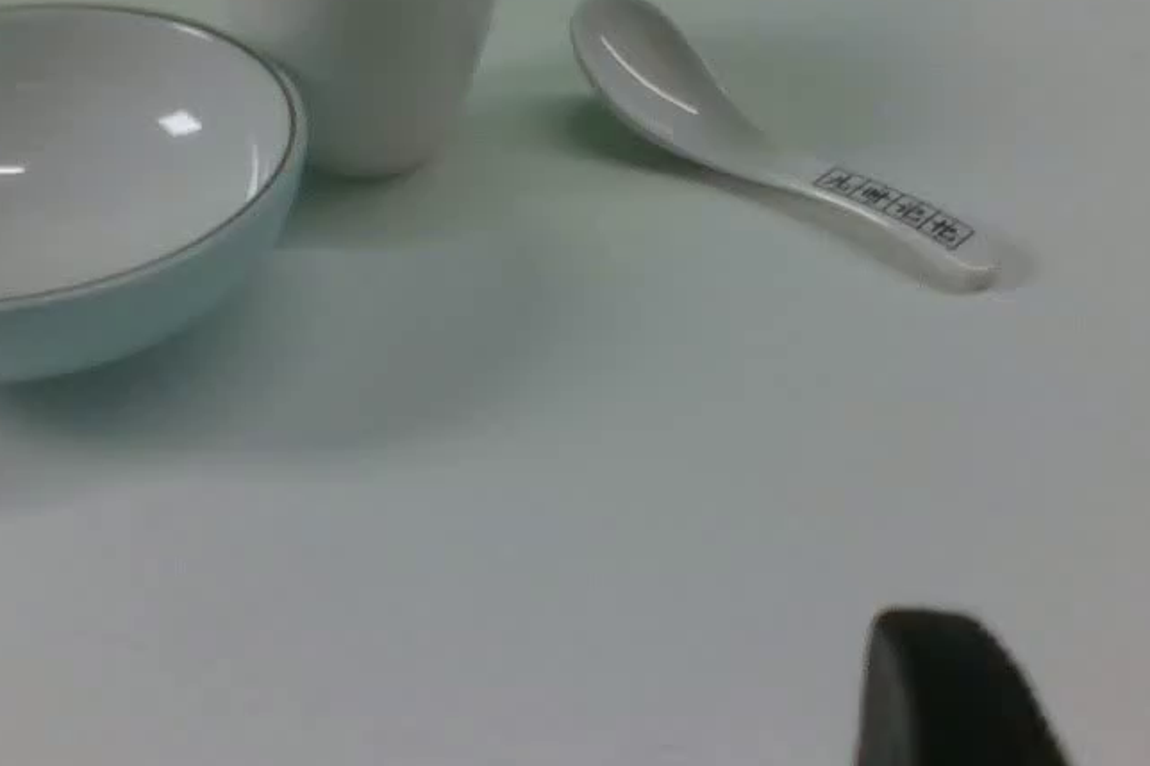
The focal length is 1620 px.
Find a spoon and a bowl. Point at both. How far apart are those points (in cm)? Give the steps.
Spoon: at (652, 79), depth ≈ 42.9 cm
Bowl: at (0, 195), depth ≈ 41.6 cm
Difference across the image ≈ 17.1 cm
Depth difference = 42.9 - 41.6 = 1.3 cm
Total distance = √(difference across the image² + depth difference²) = √(17.1² + 1.3²) = 17.1 cm
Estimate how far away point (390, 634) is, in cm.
30.2
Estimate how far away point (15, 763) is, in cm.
27.9
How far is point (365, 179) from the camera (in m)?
0.426
